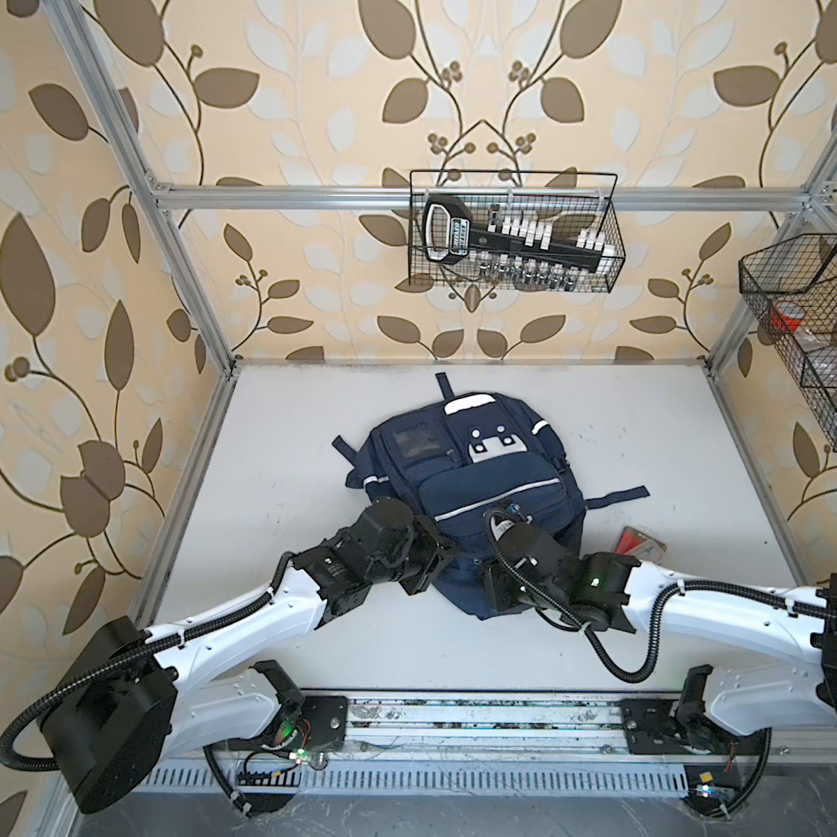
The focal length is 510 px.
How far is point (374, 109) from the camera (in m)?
0.843
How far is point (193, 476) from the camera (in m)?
1.082
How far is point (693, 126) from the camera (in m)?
0.854
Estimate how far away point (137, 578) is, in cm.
94.0
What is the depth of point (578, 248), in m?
0.841
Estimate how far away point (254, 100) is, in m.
0.832
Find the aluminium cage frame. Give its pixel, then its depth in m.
(164, 198), 0.933 m
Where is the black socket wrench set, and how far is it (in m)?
(512, 250), 0.873 m
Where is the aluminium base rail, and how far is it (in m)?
(561, 727), 0.760 m
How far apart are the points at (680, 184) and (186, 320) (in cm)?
103.1
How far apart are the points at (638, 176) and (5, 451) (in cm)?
105.6
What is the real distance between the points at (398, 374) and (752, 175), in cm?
79.4
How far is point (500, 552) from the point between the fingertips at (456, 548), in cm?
21.8
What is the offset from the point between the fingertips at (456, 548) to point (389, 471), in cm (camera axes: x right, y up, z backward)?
-12.1, 10.5, -14.9
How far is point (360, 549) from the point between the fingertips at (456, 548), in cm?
22.4
